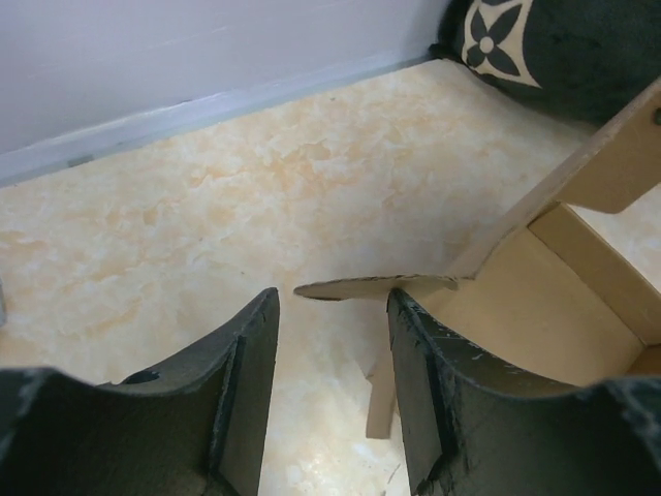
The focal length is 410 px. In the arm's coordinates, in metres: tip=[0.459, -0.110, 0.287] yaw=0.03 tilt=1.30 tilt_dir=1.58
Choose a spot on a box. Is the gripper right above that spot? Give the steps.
Box: pixel (540, 293)
Going straight down, the gripper lands at: (324, 383)
Gap right in the image ~ 0.216 m
Gap up in the image ~ 0.084 m
Image right, in the arm's axes = (cos(yaw), sin(yaw)) = (cos(0.03), sin(0.03)) = (1.000, 0.030)
Image up, in the arm's axes = (-sin(yaw), cos(yaw)) = (-0.030, 1.000)
Move = gap right * image right + gap up * image up = 0.216 * (1.000, 0.030) + 0.084 * (-0.030, 1.000) = (0.213, 0.090) m
Goal = tip + move = (0.459, -0.110) + (0.213, 0.090) = (0.672, -0.020) m
Length of the move = sqrt(0.213**2 + 0.090**2) = 0.231 m
Lined up (within 0.02 m)? 0.231 >= 0.02, so no
